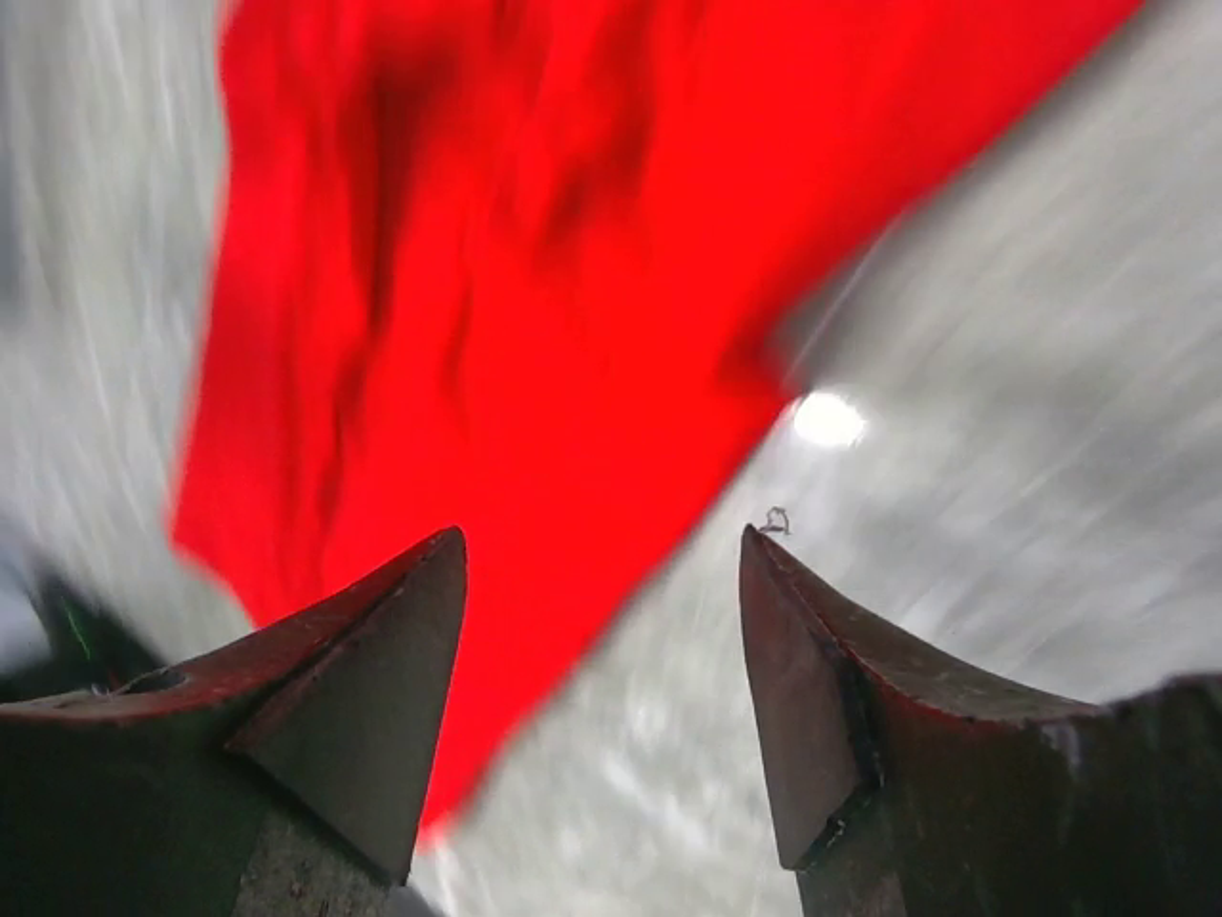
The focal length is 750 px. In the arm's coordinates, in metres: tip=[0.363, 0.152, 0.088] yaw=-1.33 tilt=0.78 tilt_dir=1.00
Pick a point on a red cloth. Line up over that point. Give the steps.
Red cloth: at (527, 224)
Spot straight below the gripper: (757, 451)
Offset right in the image ≈ -0.075 m
Offset up in the image ≈ 0.058 m
Image right, in the arm's axes = (cos(yaw), sin(yaw)) = (cos(-1.33), sin(-1.33)) = (0.238, -0.971)
Image up, in the arm's axes = (-sin(yaw), cos(yaw)) = (0.971, 0.238)
Move = offset right × image right + offset up × image up = -0.075 × (0.238, -0.971) + 0.058 × (0.971, 0.238) = (0.038, 0.087) m
Goal = tip + move = (0.363, 0.152) + (0.038, 0.087) = (0.401, 0.239) m
Length of the move = √(0.038² + 0.087²) = 0.095 m
Lined up before moving (within 0.02 m)? 0.095 ≥ 0.02, so no
